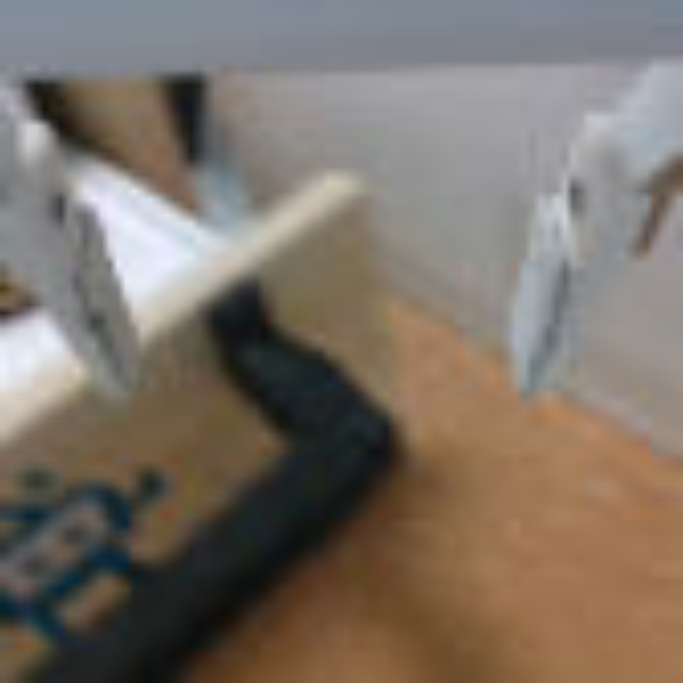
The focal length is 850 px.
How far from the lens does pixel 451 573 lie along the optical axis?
42.0 cm

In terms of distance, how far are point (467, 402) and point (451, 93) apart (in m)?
0.179

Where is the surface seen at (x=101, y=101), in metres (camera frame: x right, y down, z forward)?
(-0.133, -0.130, 0.463)

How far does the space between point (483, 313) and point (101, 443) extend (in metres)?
0.247

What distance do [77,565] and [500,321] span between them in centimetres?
25.6

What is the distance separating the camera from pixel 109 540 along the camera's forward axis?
12.97 inches

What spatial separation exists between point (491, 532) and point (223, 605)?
7.94 inches

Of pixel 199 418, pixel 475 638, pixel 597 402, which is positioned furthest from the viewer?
pixel 597 402

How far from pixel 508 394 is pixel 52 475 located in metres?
0.271

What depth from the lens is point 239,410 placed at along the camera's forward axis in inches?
13.48

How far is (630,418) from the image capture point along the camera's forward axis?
44.5 centimetres

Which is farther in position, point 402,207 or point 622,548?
point 402,207

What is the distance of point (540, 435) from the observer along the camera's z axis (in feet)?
1.523

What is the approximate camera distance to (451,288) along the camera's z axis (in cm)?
48.7

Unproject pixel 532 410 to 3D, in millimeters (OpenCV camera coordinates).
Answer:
(102, 38, 475)

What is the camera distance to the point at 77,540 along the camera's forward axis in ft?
1.042

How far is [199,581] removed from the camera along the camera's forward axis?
0.260 meters

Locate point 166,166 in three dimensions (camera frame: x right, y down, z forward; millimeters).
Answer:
(-109, -105, 512)

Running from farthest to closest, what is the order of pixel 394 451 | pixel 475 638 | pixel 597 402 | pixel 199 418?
pixel 597 402, pixel 475 638, pixel 199 418, pixel 394 451

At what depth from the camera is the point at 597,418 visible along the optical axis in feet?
1.528

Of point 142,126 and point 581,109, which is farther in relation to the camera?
point 142,126

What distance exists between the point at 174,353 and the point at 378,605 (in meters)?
0.182

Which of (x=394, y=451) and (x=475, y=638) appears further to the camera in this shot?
(x=475, y=638)
